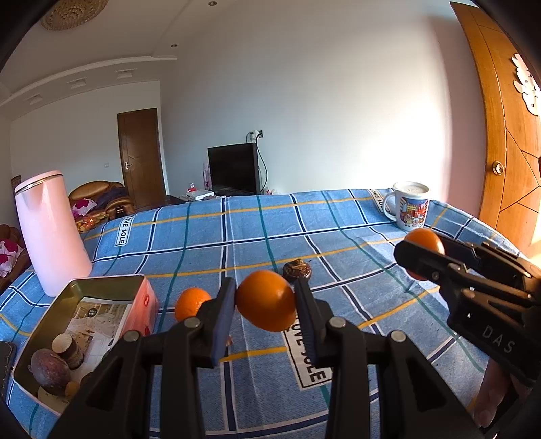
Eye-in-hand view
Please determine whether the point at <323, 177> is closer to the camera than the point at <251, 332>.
Nope

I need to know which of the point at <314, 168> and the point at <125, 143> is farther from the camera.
The point at <125, 143>

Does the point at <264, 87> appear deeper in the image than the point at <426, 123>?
Yep

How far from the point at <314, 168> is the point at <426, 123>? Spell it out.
Eighty-six centimetres

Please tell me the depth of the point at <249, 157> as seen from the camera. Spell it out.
One hundred sixty-two centimetres

